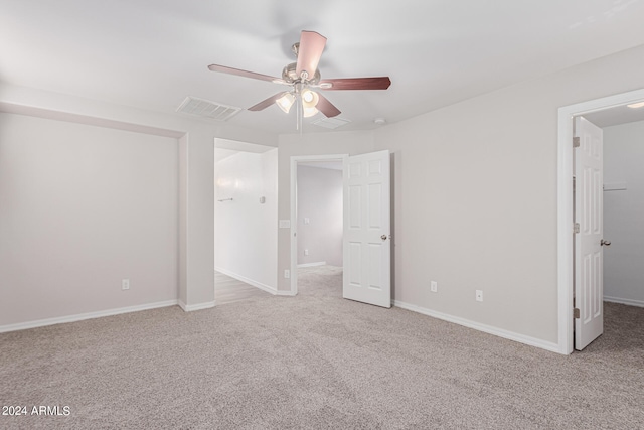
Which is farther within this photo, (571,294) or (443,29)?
(571,294)

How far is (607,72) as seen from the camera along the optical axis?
2488 millimetres

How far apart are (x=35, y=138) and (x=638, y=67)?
536 centimetres

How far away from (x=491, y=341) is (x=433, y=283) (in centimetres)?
91

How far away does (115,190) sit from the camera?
3826mm

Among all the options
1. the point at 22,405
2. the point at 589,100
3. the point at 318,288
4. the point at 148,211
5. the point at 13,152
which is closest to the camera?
the point at 22,405

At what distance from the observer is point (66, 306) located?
3.56m

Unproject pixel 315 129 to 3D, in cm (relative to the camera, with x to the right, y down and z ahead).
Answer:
(-9, -115, 441)

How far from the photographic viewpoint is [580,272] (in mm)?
2740

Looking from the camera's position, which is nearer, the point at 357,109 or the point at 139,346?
the point at 139,346

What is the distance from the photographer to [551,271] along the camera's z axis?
278cm

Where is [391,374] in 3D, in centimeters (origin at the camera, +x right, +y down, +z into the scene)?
(50, 114, 234)

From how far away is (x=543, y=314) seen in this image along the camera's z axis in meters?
2.82

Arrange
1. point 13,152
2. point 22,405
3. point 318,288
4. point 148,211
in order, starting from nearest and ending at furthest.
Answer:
point 22,405, point 13,152, point 148,211, point 318,288

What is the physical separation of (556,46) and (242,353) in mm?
3332

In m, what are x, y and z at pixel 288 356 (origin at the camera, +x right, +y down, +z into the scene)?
(-0.27, 1.14, 2.63)

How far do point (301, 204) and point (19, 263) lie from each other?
4.86 m

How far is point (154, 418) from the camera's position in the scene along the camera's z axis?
1.84 metres

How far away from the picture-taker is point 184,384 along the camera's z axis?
2209 millimetres

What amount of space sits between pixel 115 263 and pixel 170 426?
267 cm

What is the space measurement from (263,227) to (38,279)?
272 centimetres

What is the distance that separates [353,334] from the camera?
3115mm

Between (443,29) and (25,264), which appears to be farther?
(25,264)
